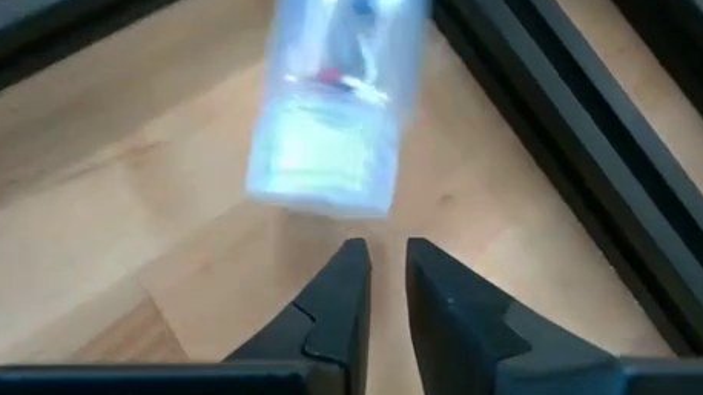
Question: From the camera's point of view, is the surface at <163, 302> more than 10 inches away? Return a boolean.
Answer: False

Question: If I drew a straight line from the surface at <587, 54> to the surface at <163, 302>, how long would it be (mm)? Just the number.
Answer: 121

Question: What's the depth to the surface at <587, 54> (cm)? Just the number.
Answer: 12.4

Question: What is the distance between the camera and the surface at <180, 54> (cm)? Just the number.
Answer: 12.7

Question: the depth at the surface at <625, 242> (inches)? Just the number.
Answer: 5.1

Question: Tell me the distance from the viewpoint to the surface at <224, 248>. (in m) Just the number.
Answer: 0.124

